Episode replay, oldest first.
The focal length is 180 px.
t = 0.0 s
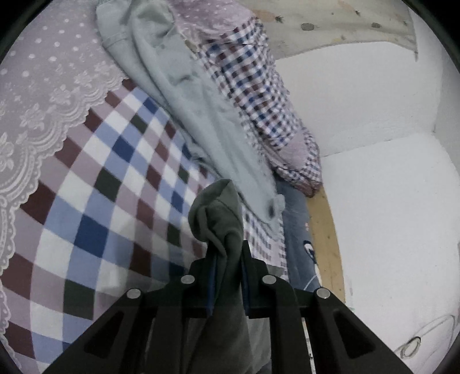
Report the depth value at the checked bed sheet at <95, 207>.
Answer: approx. 11.1 cm
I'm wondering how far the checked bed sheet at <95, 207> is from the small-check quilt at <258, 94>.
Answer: approx. 74.9 cm
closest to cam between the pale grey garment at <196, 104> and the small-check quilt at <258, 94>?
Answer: the pale grey garment
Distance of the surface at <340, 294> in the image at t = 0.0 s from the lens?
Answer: approx. 96.7 cm
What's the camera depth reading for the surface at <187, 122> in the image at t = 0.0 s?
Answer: approx. 26.1 cm
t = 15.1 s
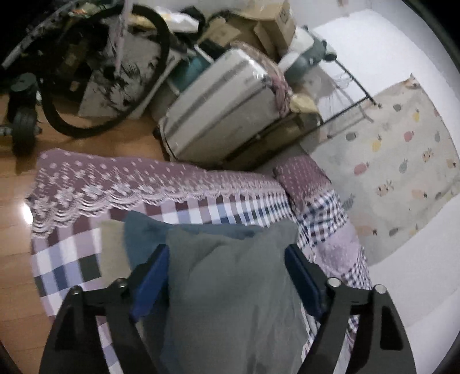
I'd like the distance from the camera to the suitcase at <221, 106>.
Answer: approx. 72.9 cm
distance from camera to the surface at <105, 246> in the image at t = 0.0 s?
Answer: approx. 11.0 cm
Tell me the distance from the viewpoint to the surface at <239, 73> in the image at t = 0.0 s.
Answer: approx. 56.6 cm
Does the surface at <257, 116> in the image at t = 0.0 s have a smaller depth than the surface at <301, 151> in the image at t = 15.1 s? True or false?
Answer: true
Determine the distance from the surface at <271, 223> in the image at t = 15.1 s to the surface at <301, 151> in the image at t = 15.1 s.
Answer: approx. 100.1 cm
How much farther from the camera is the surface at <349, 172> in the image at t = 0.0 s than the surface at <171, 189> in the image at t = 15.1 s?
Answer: 112.9 cm
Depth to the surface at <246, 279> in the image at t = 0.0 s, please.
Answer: approx. 8.4 cm
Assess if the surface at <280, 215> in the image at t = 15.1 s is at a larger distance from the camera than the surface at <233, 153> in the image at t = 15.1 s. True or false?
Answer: false
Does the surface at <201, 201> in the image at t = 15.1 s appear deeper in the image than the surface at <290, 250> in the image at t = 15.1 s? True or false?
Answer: true
